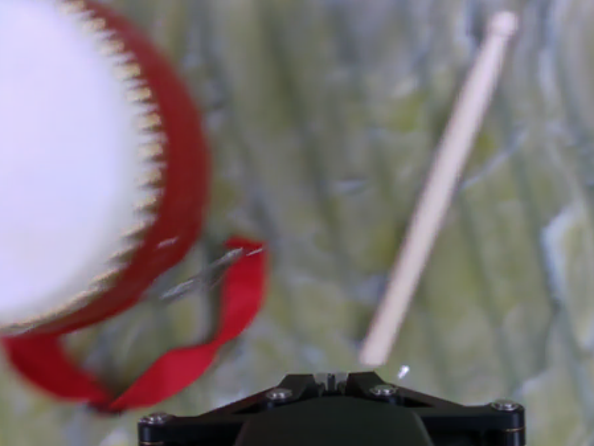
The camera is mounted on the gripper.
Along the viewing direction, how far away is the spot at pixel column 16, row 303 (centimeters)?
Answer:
It's 27.2cm away.
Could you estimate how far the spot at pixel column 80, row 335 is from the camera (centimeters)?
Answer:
The camera is 38.7cm from the spot at pixel column 80, row 335.
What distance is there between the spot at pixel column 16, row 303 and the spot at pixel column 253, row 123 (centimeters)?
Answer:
Around 17.0cm.
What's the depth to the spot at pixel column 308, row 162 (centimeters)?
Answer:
Depth: 37.1cm.
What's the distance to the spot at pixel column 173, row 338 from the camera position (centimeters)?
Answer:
It's roughly 38.2cm from the lens.
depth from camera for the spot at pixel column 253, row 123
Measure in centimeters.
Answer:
37.3cm.
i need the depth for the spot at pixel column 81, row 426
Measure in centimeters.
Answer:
Maybe 38.9cm.
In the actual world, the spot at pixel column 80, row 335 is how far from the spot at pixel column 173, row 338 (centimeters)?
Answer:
I get 5.9cm.
